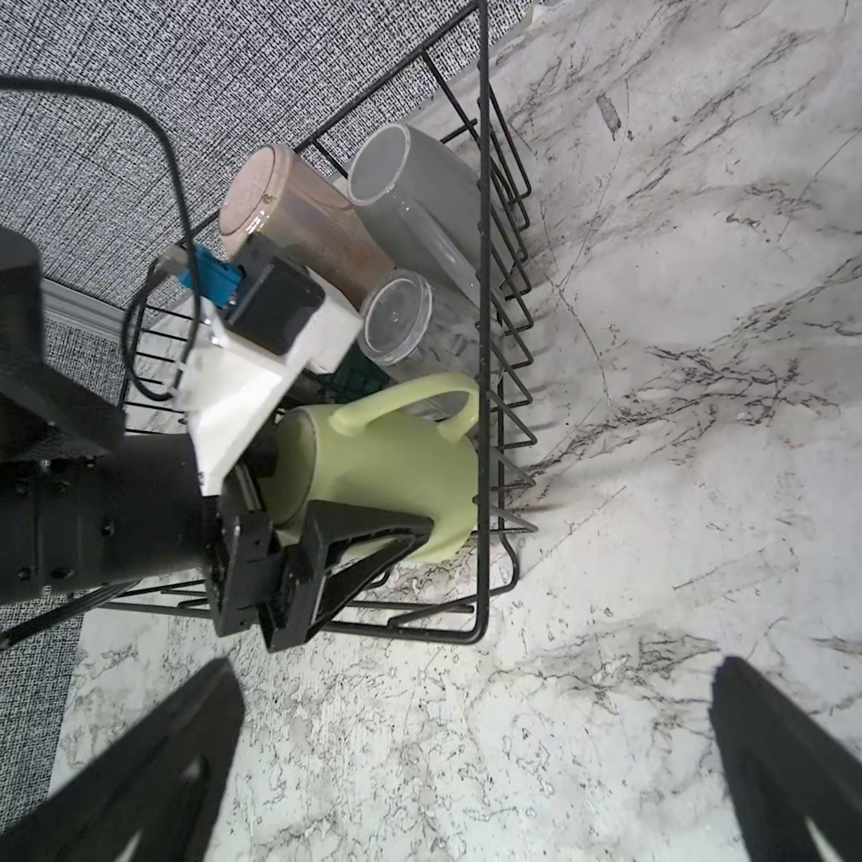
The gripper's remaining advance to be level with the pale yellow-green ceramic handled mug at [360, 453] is 0.135 metres.
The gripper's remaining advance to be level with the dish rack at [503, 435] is 0.233 metres.
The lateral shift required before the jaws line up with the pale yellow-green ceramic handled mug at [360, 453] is 0.051 metres to the left.
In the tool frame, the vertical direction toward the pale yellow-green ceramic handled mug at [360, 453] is down.
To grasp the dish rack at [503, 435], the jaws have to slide right.
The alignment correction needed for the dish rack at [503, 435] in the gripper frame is 0.025 metres to the right and 0.077 metres down.
